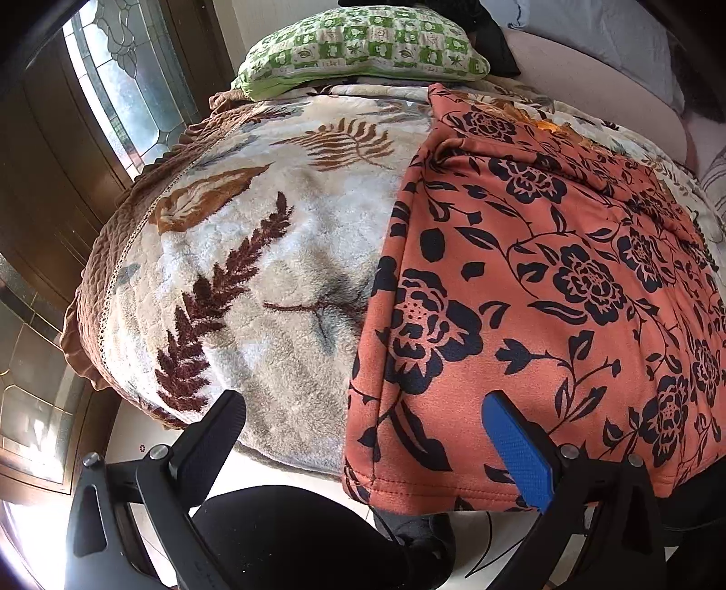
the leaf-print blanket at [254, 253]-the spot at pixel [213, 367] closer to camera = spot at pixel [213, 367]
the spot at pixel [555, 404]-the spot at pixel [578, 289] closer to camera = spot at pixel [555, 404]
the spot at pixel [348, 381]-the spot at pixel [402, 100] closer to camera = spot at pixel [348, 381]
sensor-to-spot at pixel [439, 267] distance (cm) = 16.3
